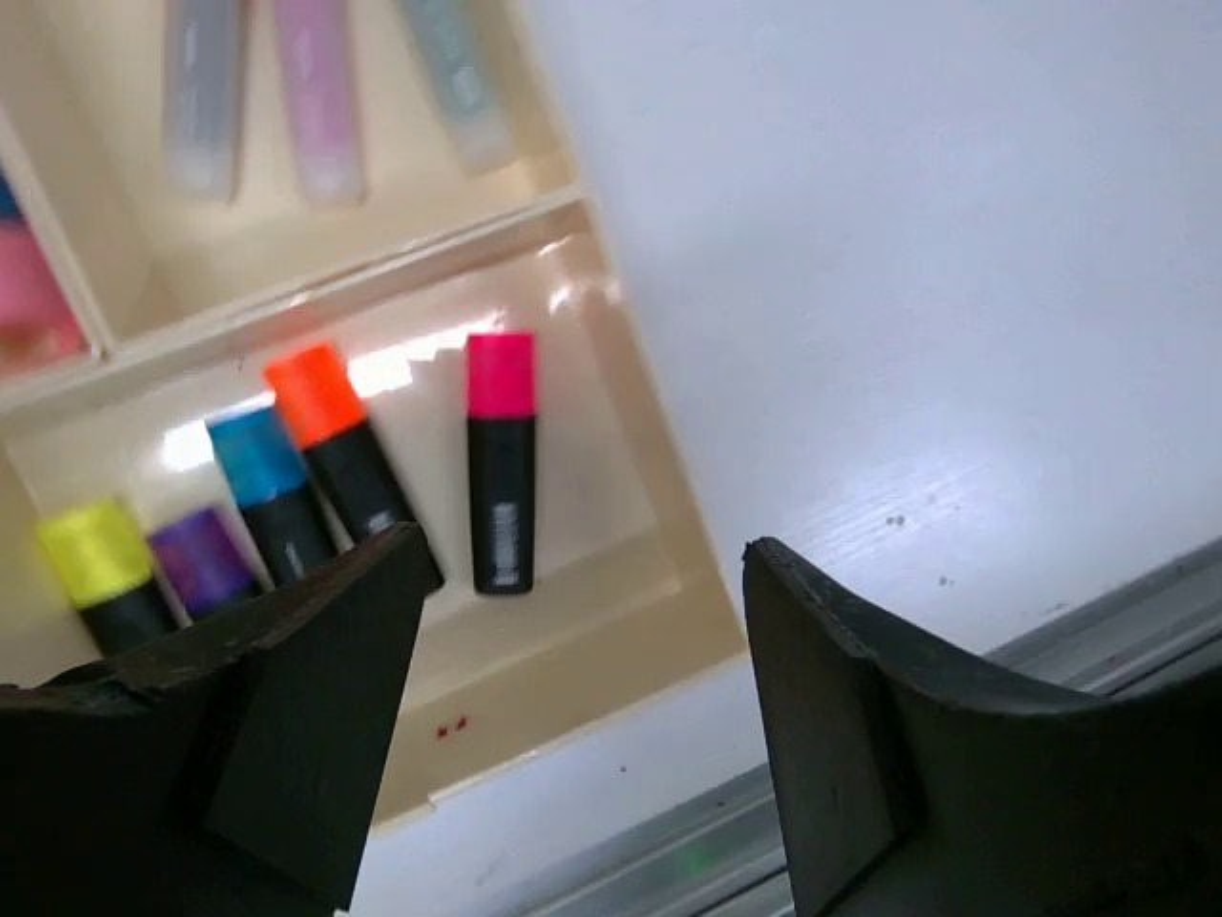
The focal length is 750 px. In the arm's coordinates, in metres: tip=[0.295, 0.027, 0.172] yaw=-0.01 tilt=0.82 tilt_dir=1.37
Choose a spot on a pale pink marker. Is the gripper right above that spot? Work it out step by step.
Pale pink marker: at (312, 27)
Going straight down, the gripper lands at: (523, 477)
Gap right in the picture ~ -0.076 m
Gap up in the picture ~ 0.163 m
Picture right, in the arm's axes = (cos(yaw), sin(yaw)) = (cos(-0.01), sin(-0.01)) = (1.000, -0.010)
Picture up, in the arm's axes = (-sin(yaw), cos(yaw)) = (0.010, 1.000)
Move = gap right * picture right + gap up * picture up = -0.076 * (1.000, -0.010) + 0.163 * (0.010, 1.000) = (-0.074, 0.164) m
Target = tip + move = (0.295, 0.027) + (-0.074, 0.164) = (0.221, 0.191) m
Distance to move = sqrt((-0.074)**2 + 0.164**2) = 0.180 m
Lined up (within 0.02 m)? 0.180 >= 0.02, so no
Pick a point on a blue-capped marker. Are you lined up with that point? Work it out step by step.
Blue-capped marker: at (260, 463)
Going straight down, the gripper lands at: (523, 477)
Gap right in the picture ~ -0.096 m
Gap up in the picture ~ 0.006 m
Picture right, in the arm's axes = (cos(yaw), sin(yaw)) = (cos(-0.01), sin(-0.01)) = (1.000, -0.010)
Picture up, in the arm's axes = (-sin(yaw), cos(yaw)) = (0.010, 1.000)
Move = gap right * picture right + gap up * picture up = -0.096 * (1.000, -0.010) + 0.006 * (0.010, 1.000) = (-0.096, 0.007) m
Target = tip + move = (0.295, 0.027) + (-0.096, 0.007) = (0.199, 0.034) m
Distance to move = sqrt((-0.096)**2 + 0.007**2) = 0.096 m
Lined up (within 0.02 m)? 0.096 >= 0.02, so no
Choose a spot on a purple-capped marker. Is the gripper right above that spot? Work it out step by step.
Purple-capped marker: at (205, 568)
Going straight down, the gripper lands at: (523, 477)
Gap right in the picture ~ -0.117 m
Gap up in the picture ~ -0.032 m
Picture right, in the arm's axes = (cos(yaw), sin(yaw)) = (cos(-0.01), sin(-0.01)) = (1.000, -0.010)
Picture up, in the arm's axes = (-sin(yaw), cos(yaw)) = (0.010, 1.000)
Move = gap right * picture right + gap up * picture up = -0.117 * (1.000, -0.010) + (-0.032) * (0.010, 1.000) = (-0.117, -0.031) m
Target = tip + move = (0.295, 0.027) + (-0.117, -0.031) = (0.178, -0.004) m
Distance to move = sqrt((-0.117)**2 + (-0.031)**2) = 0.121 m
Lined up (within 0.02 m)? 0.121 >= 0.02, so no
